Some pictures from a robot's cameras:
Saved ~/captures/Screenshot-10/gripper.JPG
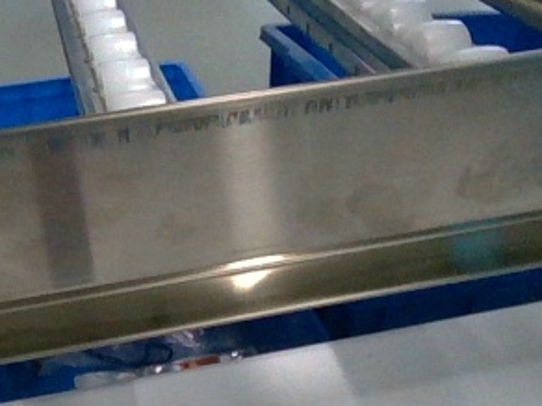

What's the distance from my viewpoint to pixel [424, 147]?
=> 0.281 meters
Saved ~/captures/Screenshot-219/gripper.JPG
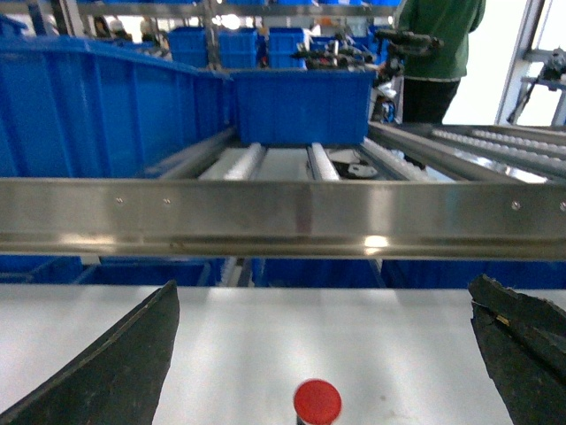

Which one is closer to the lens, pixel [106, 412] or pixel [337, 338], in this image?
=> pixel [106, 412]
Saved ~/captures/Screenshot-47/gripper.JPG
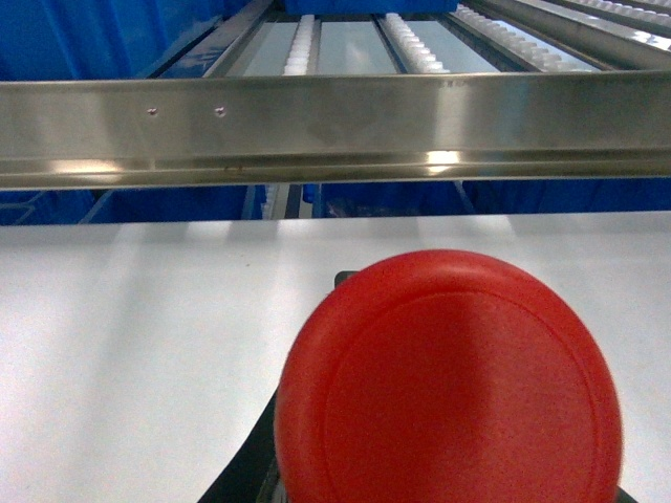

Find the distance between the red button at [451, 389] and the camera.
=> 0.061 meters
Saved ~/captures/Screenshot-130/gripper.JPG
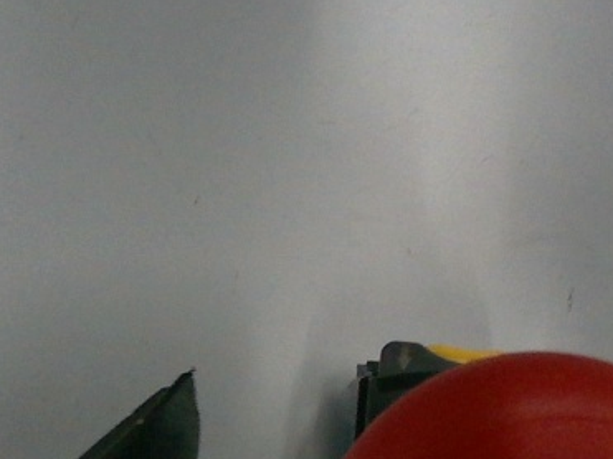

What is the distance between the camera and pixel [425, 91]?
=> 0.125 meters
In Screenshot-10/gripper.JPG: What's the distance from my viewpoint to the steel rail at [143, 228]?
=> 0.262 meters
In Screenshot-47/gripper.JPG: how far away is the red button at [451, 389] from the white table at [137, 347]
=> 0.377 meters
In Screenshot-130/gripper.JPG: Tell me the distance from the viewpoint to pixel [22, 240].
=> 0.121 meters
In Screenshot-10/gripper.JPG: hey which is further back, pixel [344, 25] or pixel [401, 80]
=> pixel [344, 25]
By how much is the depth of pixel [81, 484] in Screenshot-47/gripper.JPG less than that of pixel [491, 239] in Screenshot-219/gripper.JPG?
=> 0.132 meters
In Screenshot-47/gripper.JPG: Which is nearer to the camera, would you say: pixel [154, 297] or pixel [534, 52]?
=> pixel [154, 297]
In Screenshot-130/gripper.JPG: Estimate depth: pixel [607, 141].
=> 0.123 meters
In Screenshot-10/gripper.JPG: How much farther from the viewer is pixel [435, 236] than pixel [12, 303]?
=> 0.045 meters
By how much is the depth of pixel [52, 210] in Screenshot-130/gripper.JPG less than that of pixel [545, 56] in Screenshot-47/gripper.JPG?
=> 0.398 meters
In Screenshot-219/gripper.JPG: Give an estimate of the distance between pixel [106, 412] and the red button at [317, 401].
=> 0.249 meters
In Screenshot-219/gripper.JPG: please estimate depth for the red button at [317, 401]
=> 0.288 meters
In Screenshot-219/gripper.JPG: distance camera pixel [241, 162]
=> 0.638 meters
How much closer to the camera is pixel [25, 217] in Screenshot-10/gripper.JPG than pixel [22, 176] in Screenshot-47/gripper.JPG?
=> 0.172 meters
